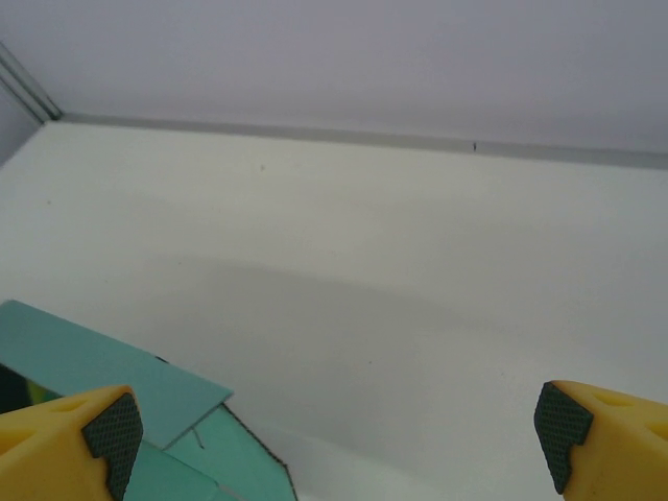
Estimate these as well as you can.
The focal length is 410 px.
Along the optical axis, what's the offset from the surface at (637, 333) to the surface at (295, 103) (cm)? Answer in a sentence.
Answer:
The offset in depth of the surface at (295, 103) relative to the surface at (637, 333) is 20 cm.
How far apart, point to point, are the surface at (290, 359) and the surface at (295, 103) (cm)? Answer in a sentence.
Answer:
Measured point to point, the surface at (290, 359) and the surface at (295, 103) are 31 cm apart.
Work out how far the surface at (290, 359) is from the camera's viewpoint. [cm] Answer in a sentence.
Answer:
Seen from the camera, the surface at (290, 359) lies at a depth of 34 cm.
Which of these two is further from the camera: the surface at (33, 169), the surface at (535, 143)? Answer in a sentence.
Answer:
Comparing how far the surface at (33, 169) and the surface at (535, 143) are from the camera, the farther is the surface at (33, 169).
What's the camera's distance to the surface at (223, 366) (cm)? Answer in a sentence.
Answer:
The surface at (223, 366) has a depth from the camera of 35 cm.
I'm checking: the surface at (414, 451) further than 13 cm from the camera? Reply YES or NO.
Answer:
YES
